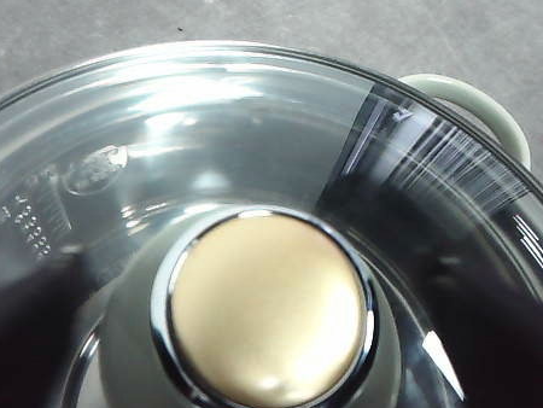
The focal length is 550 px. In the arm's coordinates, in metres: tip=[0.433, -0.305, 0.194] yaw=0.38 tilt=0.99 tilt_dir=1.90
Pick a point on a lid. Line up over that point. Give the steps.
Lid: at (140, 145)
Going straight down, the gripper lands at: (252, 263)
Offset right in the picture ≈ -0.039 m
Offset up in the picture ≈ 0.069 m
Picture right, in the arm's axes = (cos(yaw), sin(yaw)) = (cos(0.38), sin(0.38)) = (0.929, 0.371)
Picture up, in the arm's axes = (-sin(yaw), cos(yaw)) = (-0.371, 0.929)
Move = offset right * picture right + offset up * picture up = -0.039 * (0.929, 0.371) + 0.069 * (-0.371, 0.929) = (-0.062, 0.050) m
Target = tip + move = (0.433, -0.305) + (-0.062, 0.050) = (0.371, -0.255) m
Length of the move = sqrt((-0.062)^2 + 0.050^2) = 0.080 m
Lined up already (within 0.02 m)? 0.080 >= 0.02, so no
